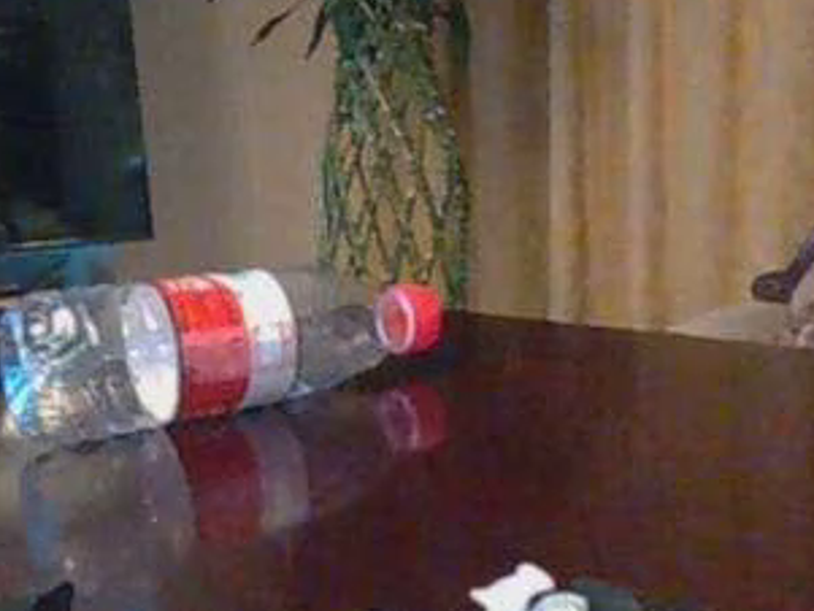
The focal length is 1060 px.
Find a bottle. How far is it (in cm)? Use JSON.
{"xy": [98, 360], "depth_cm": 43.9}
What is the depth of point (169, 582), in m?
0.31
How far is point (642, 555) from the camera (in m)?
0.30
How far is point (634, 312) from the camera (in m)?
2.41
